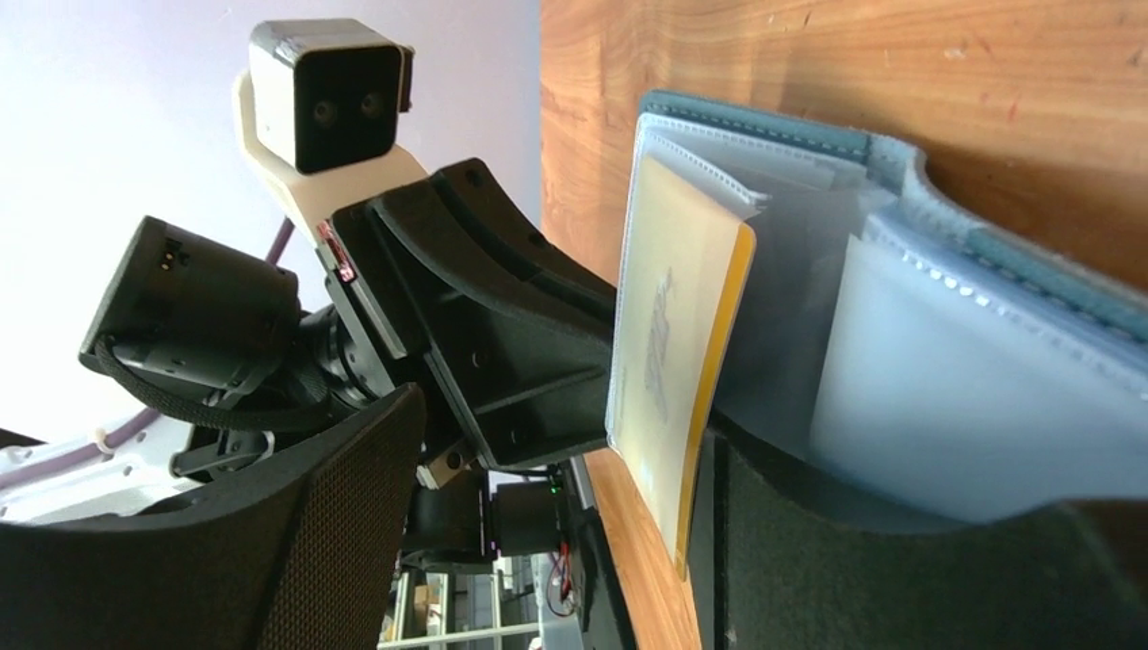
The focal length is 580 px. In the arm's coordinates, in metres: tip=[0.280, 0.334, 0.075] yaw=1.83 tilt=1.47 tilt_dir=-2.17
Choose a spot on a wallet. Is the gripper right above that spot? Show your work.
Wallet: pixel (914, 477)
Where the gripper would land: (614, 397)
Error right in the picture ≈ 0.071 m
Error up in the picture ≈ -0.003 m
Picture right, in the arm's axes = (cos(yaw), sin(yaw)) = (cos(1.83), sin(1.83)) = (-0.256, 0.967)
Picture up, in the arm's axes = (-sin(yaw), cos(yaw)) = (-0.967, -0.256)
Move = error right * picture right + error up * picture up = 0.071 * (-0.256, 0.967) + (-0.003) * (-0.967, -0.256) = (-0.015, 0.069) m
Goal = tip + move = (0.280, 0.334) + (-0.015, 0.069) = (0.265, 0.403) m
Distance to move = sqrt((-0.015)^2 + 0.069^2) = 0.071 m
Lined up (within 0.02 m)? 0.071 >= 0.02, so no
